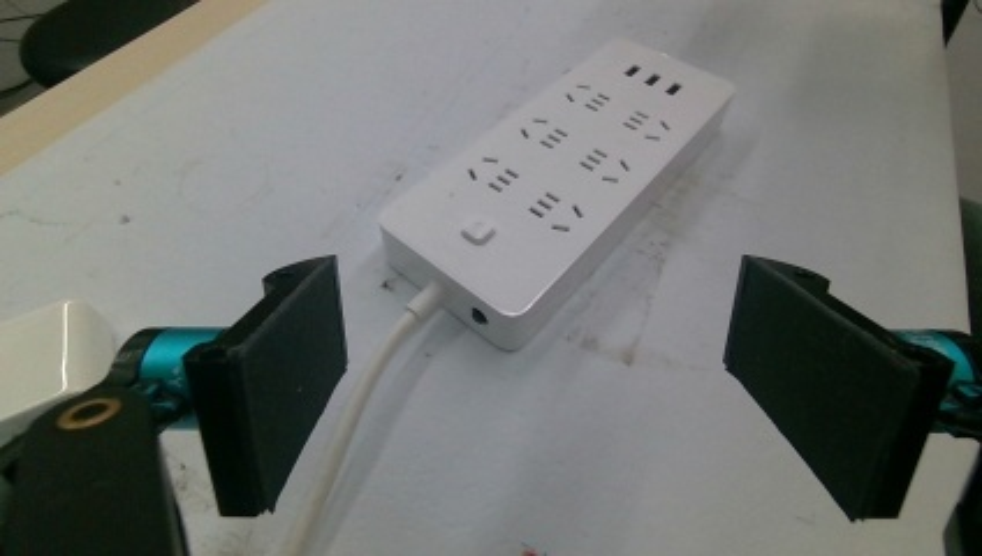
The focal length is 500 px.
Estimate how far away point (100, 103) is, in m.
0.352
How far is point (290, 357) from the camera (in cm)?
8.2
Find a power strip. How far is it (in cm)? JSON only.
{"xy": [506, 228], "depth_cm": 23.1}
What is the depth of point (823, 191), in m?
0.290
